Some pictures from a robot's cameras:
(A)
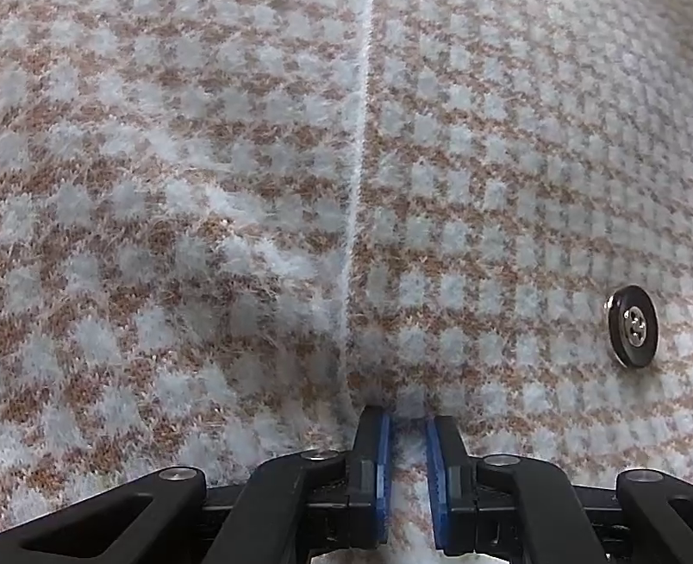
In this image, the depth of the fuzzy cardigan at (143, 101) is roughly 14 centimeters.
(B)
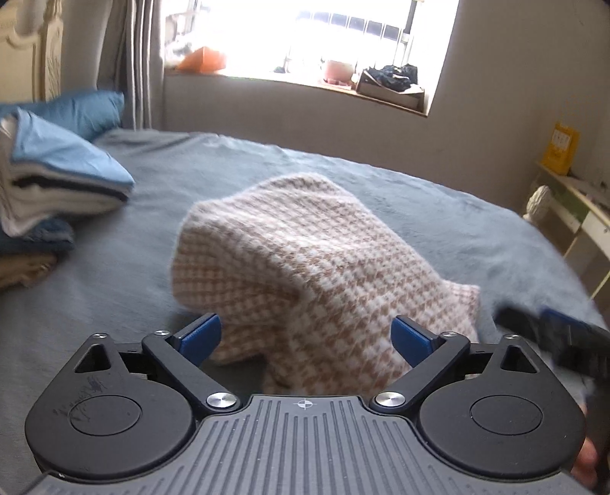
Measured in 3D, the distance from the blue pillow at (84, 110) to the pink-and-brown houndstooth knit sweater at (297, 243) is 90 centimeters.
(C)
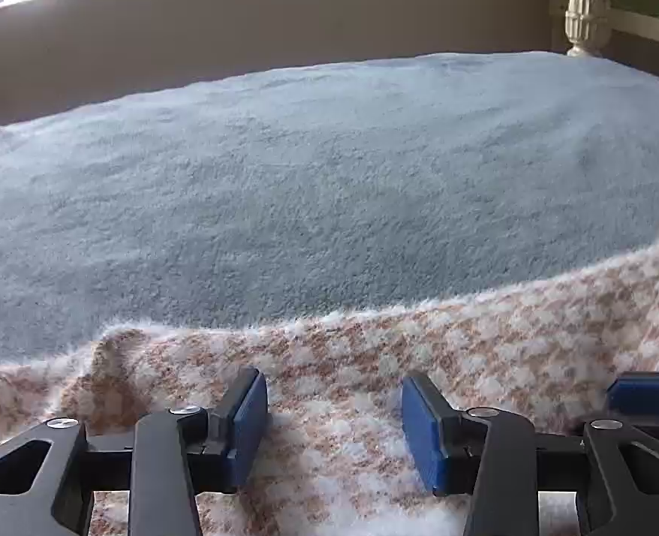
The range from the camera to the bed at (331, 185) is 36 centimeters.
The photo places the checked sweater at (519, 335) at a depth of 17 centimeters.
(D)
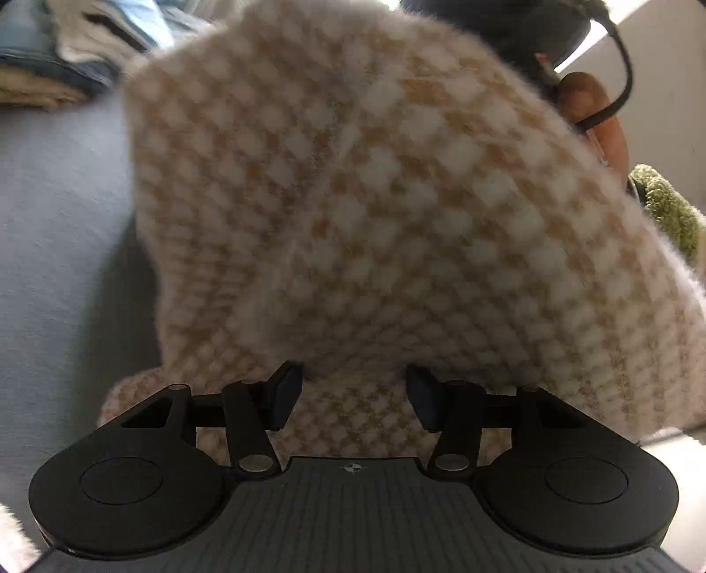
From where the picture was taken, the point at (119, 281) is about 24 centimeters away.
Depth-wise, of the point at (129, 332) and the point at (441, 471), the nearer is the point at (441, 471).
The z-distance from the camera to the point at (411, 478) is 6 centimeters.
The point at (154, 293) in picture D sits 26 centimeters from the camera.
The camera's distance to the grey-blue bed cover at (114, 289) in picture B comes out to 30 centimeters.
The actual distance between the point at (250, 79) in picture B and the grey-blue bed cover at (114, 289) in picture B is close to 137 centimeters.
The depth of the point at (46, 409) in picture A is 11 centimeters.
